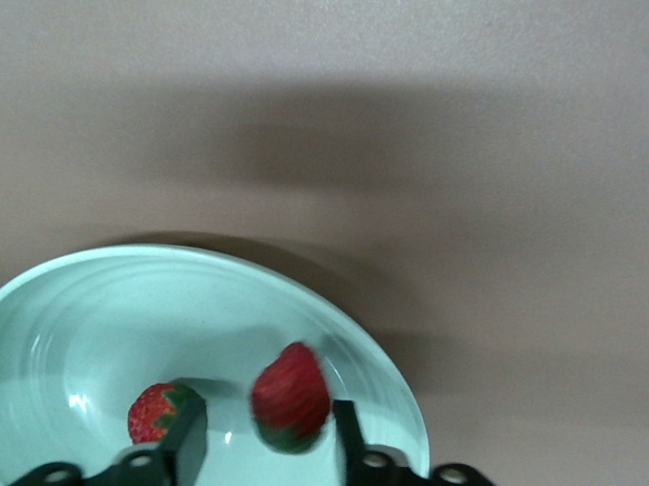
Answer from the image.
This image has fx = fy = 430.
from the fingertips, is the red strawberry at pixel (153, 413) under 10 centimeters away
True or false?
True.
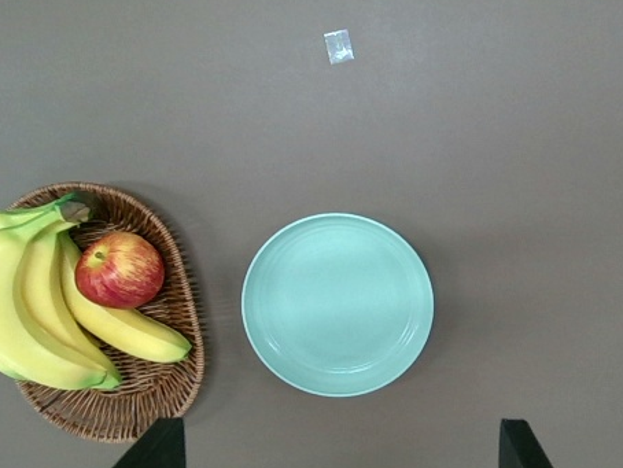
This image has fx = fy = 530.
from the fingertips, is the mint-green plate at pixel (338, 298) under 90 centimeters away
True or false?
True.
